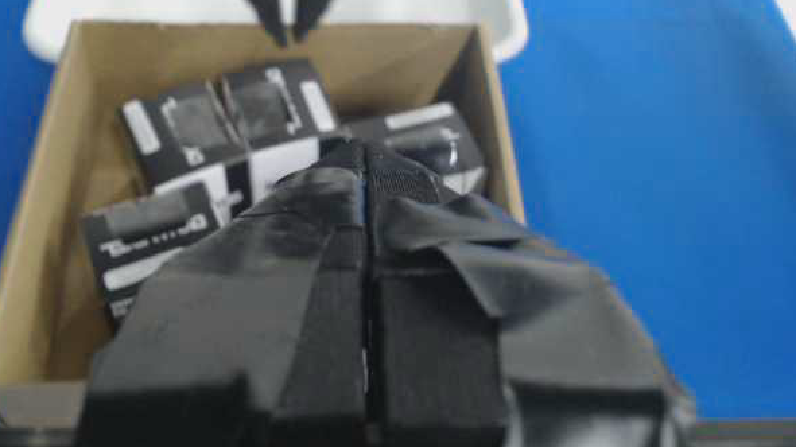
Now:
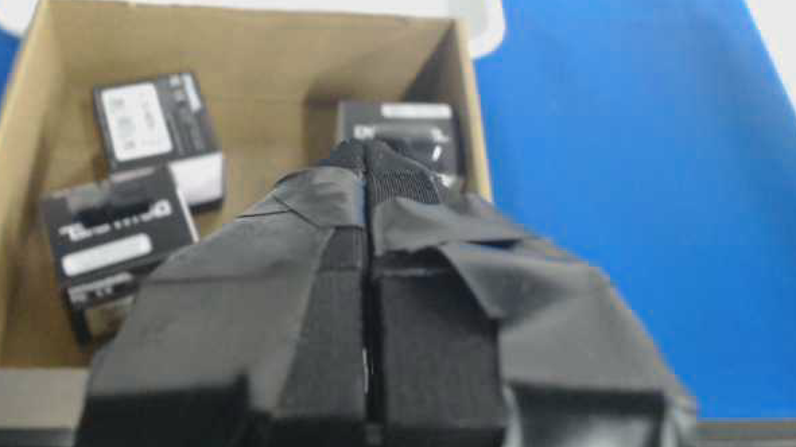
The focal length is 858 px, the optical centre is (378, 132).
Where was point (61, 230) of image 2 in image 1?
[101, 247]
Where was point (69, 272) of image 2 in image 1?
[111, 287]
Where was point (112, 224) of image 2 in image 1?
[150, 239]
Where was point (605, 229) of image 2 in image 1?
[637, 227]
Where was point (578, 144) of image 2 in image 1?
[607, 144]
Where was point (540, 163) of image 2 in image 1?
[570, 164]
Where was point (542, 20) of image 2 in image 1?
[566, 23]
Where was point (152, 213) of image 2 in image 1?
[189, 227]
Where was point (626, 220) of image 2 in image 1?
[659, 217]
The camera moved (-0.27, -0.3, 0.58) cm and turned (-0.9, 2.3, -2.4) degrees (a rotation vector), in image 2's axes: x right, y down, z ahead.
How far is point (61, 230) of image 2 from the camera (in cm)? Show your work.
Match in image 1: (101, 247)
Lens distortion: small
Corrected for the turn = (101, 247) rotated by (0.9, -2.3, 2.4) degrees = (59, 222)
Shift in y = 222 - 230 = -8 px, too small to triangulate
Depth ≈ 33.9 cm
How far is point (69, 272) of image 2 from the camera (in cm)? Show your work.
Match in image 1: (111, 287)
Lens distortion: small
Corrected for the turn = (111, 287) rotated by (0.9, -2.3, 2.4) degrees = (67, 263)
Shift in y = 263 - 272 = -9 px, too small to triangulate
Depth ≈ 32.7 cm
